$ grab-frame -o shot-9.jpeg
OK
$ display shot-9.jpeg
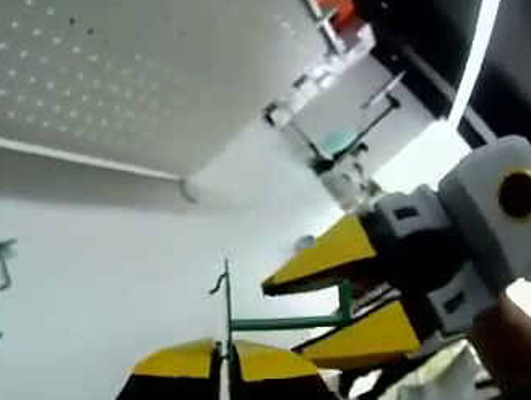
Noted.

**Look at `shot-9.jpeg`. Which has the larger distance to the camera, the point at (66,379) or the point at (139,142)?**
the point at (139,142)

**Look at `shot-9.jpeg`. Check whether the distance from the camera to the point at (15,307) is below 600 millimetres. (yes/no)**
yes

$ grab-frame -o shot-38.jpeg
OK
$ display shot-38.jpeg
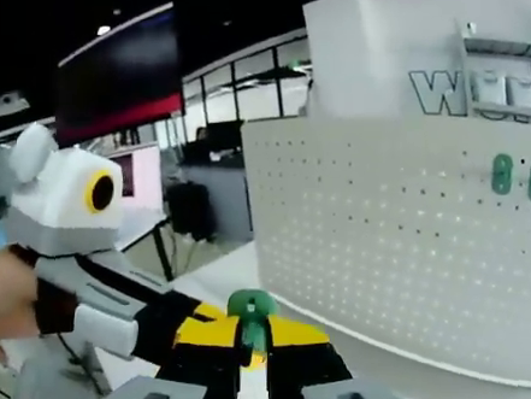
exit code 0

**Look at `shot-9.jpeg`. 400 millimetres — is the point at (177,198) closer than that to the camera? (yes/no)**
no

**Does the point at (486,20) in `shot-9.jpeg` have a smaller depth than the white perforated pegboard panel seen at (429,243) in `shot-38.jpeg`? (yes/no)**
no

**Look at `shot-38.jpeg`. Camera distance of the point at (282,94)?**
roughly 3851 millimetres

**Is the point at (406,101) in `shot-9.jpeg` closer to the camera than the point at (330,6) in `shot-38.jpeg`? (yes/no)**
no

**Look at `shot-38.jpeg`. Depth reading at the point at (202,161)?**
roughly 2894 millimetres

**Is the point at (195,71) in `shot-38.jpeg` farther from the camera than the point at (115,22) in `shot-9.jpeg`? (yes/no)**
yes

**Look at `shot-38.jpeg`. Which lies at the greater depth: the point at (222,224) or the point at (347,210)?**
the point at (222,224)

